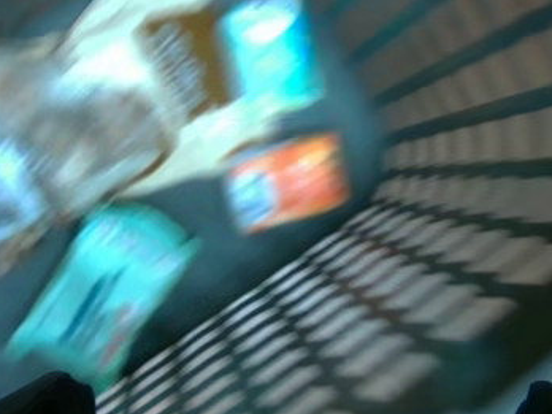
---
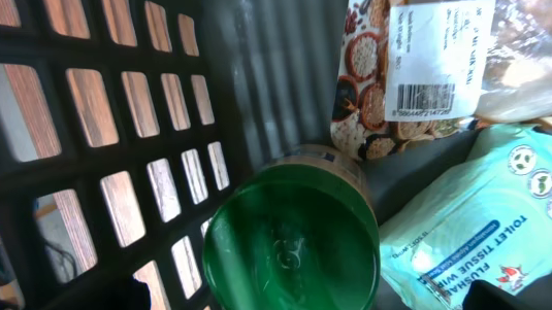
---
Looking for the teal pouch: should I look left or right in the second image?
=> right
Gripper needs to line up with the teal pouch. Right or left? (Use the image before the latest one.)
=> left
